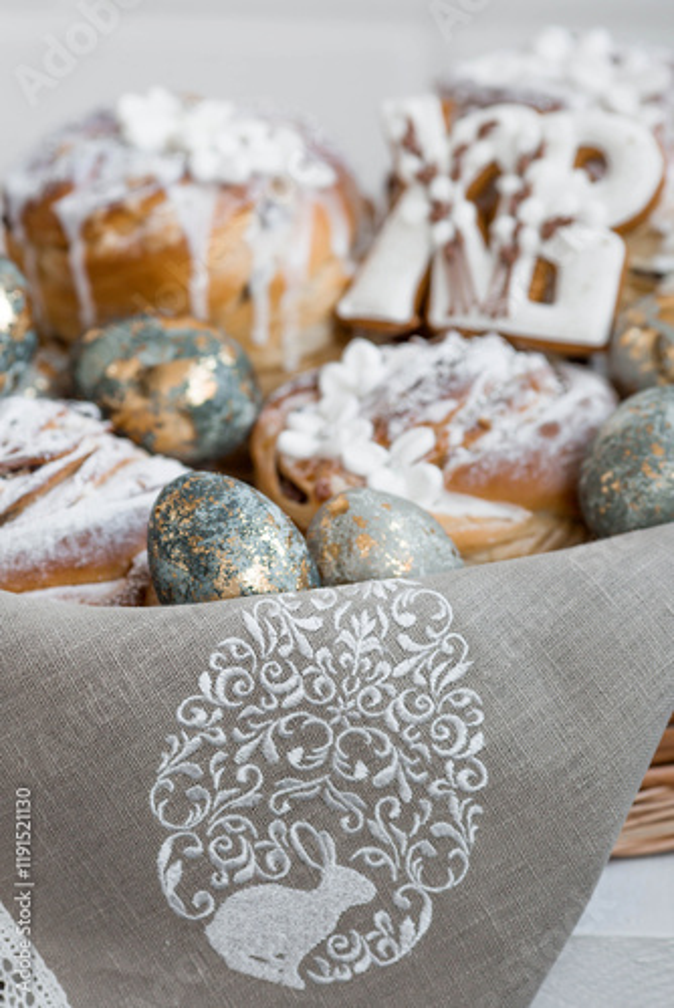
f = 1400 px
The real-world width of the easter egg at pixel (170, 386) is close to 41 mm.
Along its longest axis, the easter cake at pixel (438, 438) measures 99 mm.
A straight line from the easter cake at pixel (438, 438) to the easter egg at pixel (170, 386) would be 83 mm long.
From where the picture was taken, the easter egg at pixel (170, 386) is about 424 mm away.
